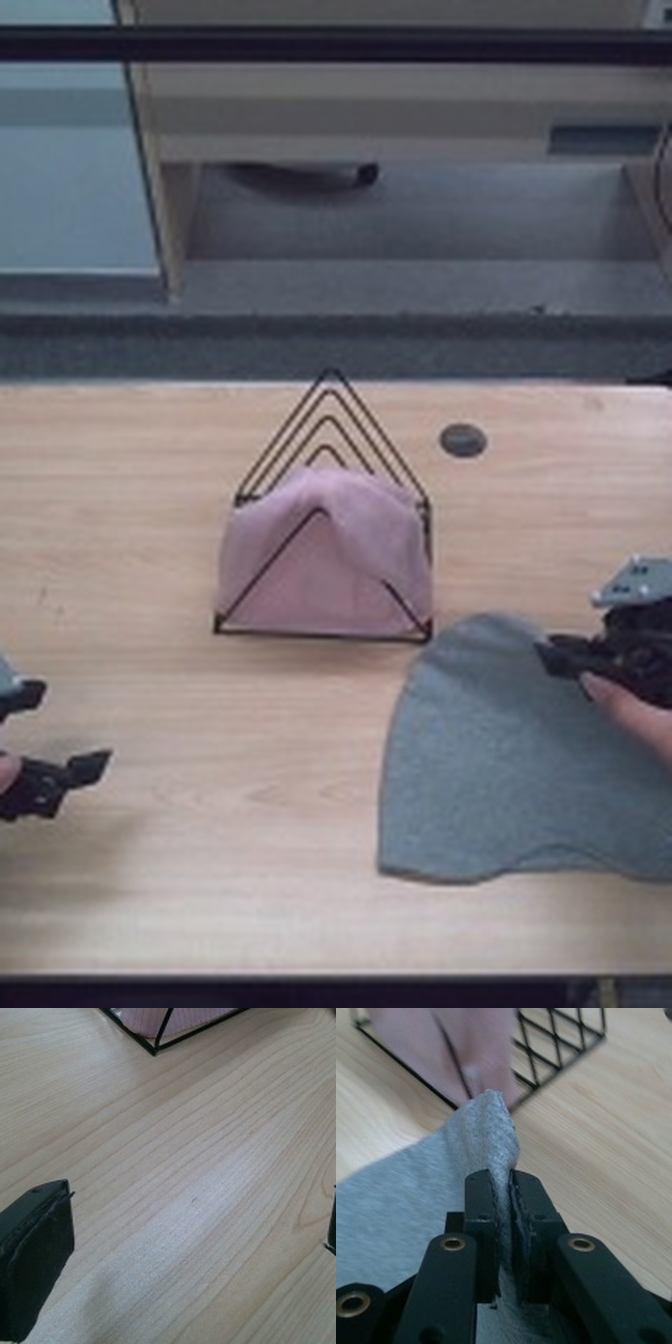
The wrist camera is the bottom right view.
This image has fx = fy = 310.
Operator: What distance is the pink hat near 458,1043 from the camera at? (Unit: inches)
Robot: 7 in.
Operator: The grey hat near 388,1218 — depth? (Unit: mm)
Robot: 198 mm.
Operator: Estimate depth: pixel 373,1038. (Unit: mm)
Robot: 287 mm.
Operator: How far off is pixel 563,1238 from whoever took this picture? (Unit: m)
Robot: 0.07 m.
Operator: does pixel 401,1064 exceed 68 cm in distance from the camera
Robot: Nope.
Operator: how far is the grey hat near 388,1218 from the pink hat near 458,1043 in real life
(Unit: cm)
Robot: 12 cm.
